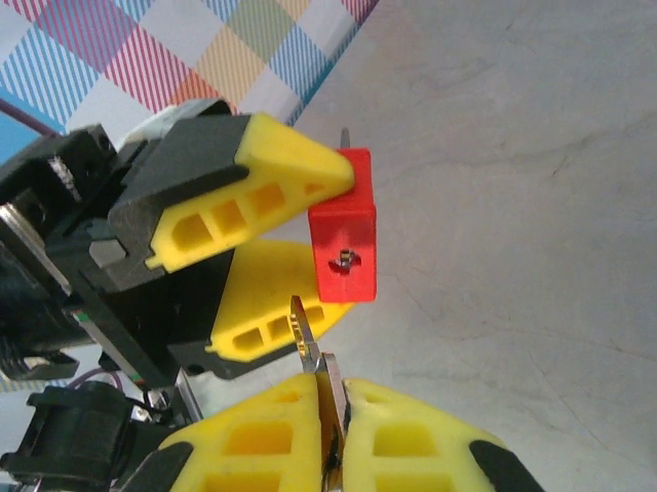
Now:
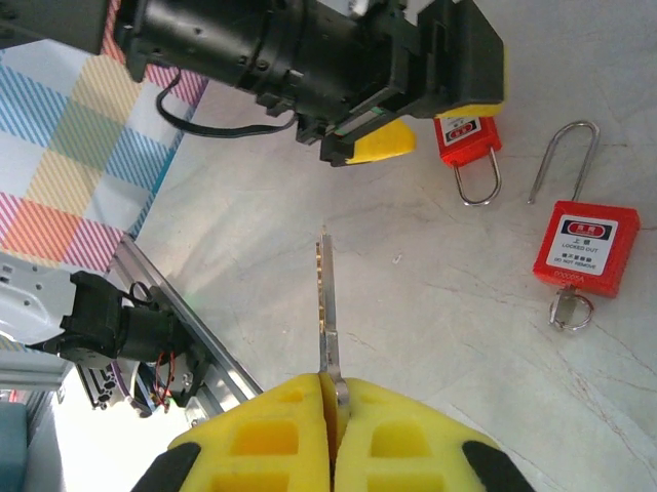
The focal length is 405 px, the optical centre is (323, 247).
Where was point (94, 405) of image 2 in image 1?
out of view
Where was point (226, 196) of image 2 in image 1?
hidden
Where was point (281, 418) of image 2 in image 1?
on the gripper
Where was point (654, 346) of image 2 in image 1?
out of view
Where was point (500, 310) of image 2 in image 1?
out of view
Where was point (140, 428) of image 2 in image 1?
out of view
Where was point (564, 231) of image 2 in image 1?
out of view
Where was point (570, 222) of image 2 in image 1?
out of view
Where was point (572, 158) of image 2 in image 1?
out of view
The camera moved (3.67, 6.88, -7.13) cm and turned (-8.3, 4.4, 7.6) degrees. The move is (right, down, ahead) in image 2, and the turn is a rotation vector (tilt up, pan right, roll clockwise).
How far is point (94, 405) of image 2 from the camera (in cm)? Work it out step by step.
Match in image 1: out of view, so can't triangulate
Depth by eye ≈ 56.8 cm
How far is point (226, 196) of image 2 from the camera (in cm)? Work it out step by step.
Match in image 1: hidden, so can't triangulate
Depth by eye ≈ 52.5 cm
